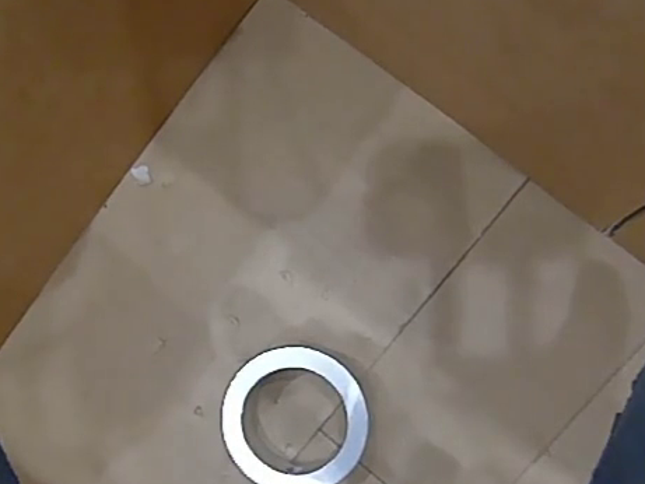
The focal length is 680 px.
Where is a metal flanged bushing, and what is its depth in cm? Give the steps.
Position in the image: (287, 360)
Edges: (221, 421), (368, 421)
Size in pixels = 368 - 221 = 147 px
Real size: about 5.1 cm
Distance = focal length * real size / size in pixels = 680 * 5.1 / 147 = 23.6 cm
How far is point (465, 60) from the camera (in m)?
0.172
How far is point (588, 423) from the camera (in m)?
0.220
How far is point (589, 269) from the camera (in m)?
0.222
